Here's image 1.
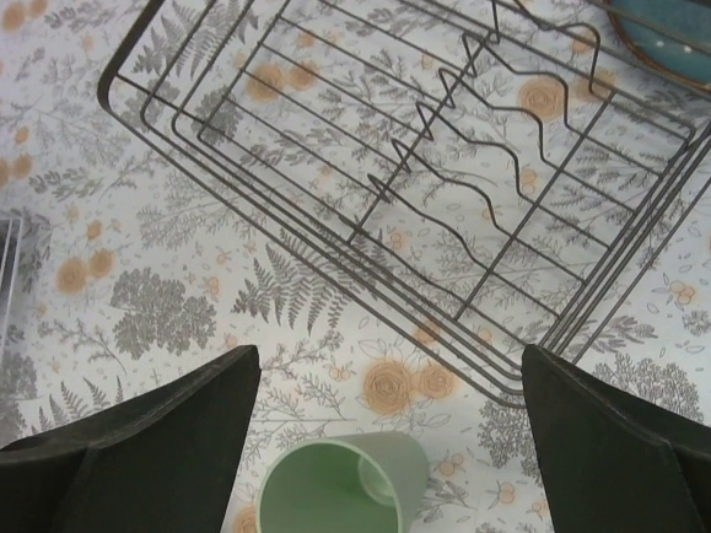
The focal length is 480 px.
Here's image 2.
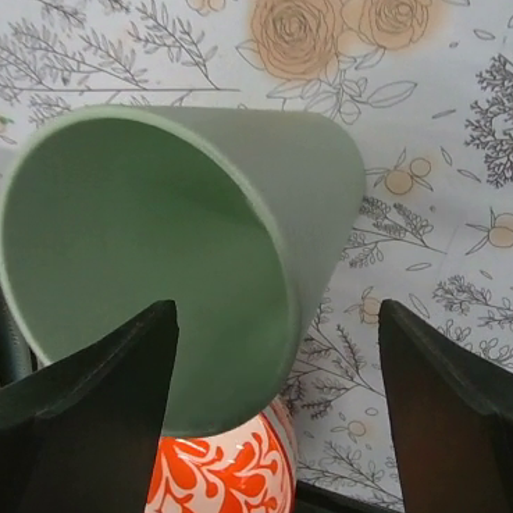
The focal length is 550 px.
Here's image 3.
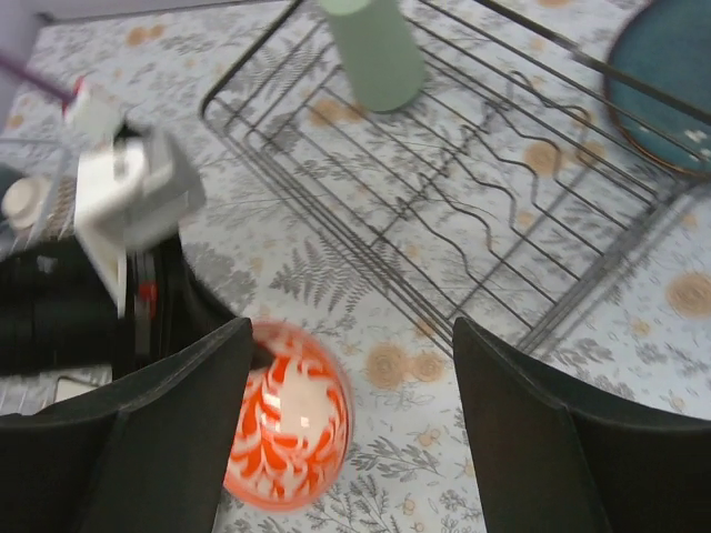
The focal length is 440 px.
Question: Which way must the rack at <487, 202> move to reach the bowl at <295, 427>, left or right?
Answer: left

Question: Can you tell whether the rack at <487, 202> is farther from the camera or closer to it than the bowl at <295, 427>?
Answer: farther

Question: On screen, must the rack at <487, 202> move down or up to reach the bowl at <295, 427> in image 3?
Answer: down

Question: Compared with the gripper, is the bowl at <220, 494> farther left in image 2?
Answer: yes

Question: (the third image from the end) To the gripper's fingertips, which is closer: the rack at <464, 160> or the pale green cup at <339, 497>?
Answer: pale green cup

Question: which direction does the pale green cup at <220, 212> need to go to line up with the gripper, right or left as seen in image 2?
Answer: right

